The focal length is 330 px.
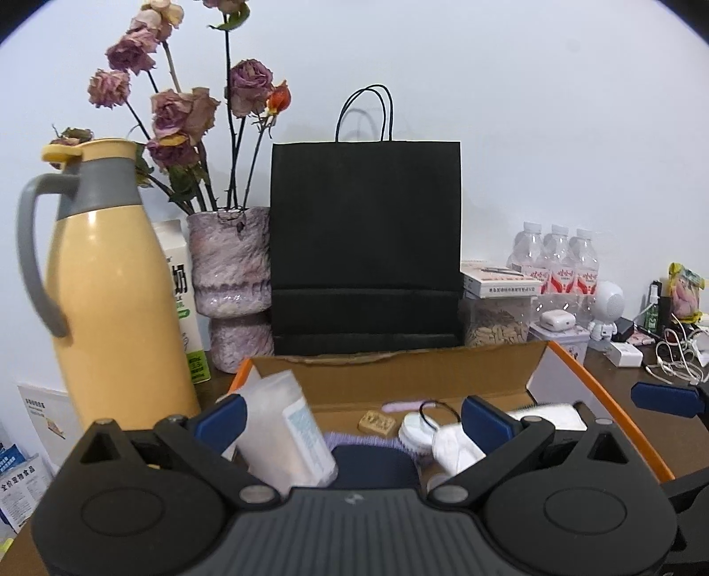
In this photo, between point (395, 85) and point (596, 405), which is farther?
point (395, 85)

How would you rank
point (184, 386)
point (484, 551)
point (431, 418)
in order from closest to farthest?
point (484, 551) < point (184, 386) < point (431, 418)

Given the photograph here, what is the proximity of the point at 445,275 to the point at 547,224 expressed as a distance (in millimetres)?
274

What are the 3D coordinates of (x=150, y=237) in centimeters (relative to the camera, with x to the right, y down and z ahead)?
(-18.2, -7.4, 24.7)

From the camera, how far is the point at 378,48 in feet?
1.349

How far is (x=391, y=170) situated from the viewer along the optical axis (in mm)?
390

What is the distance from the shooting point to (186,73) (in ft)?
1.331

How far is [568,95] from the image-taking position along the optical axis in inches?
16.60

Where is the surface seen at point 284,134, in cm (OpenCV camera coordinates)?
(-11.4, -30.0, 46.2)

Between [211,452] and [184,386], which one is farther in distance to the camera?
[184,386]

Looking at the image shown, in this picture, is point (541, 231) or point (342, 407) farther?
point (541, 231)

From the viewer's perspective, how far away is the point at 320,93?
1.444 feet

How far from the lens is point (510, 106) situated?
440 millimetres

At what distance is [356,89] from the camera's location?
0.439 meters

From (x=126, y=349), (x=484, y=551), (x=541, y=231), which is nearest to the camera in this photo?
(x=484, y=551)

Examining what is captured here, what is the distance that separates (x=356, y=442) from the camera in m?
0.276

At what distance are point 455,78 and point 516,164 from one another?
7.30 inches

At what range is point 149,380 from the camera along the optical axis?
24.1 centimetres

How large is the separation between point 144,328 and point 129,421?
0.084 metres

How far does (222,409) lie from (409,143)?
0.390 m

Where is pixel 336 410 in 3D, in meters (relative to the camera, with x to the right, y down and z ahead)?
(-0.020, 0.094, 0.339)

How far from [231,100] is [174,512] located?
15.42 inches

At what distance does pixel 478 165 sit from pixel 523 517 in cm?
55.3
